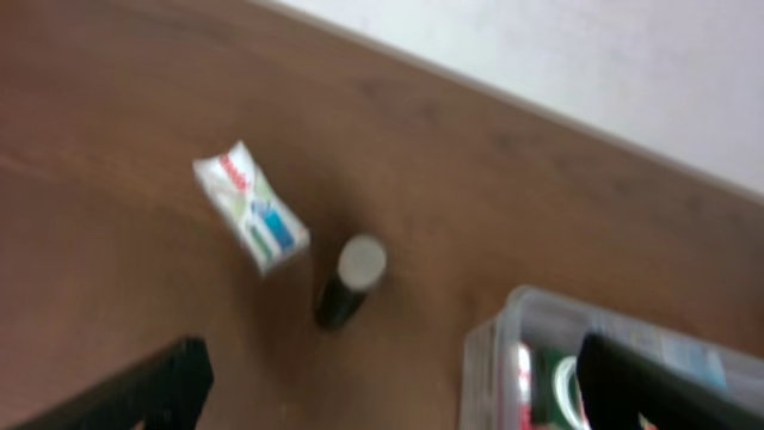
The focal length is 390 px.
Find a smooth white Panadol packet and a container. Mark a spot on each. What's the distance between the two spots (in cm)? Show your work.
Smooth white Panadol packet: pixel (269, 228), depth ~ 33.7 cm
Container: pixel (544, 320), depth ~ 33.9 cm
Gap in the image plane ~ 25.4 cm
Depth gap = 33.9 - 33.7 = 0.2 cm
Distance = sqrt(gap in the image plane**2 + depth gap**2) = sqrt(25.4**2 + 0.2**2) = 25.4 cm
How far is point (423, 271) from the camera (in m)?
0.40
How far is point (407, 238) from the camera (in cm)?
41.3
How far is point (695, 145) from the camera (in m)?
0.59
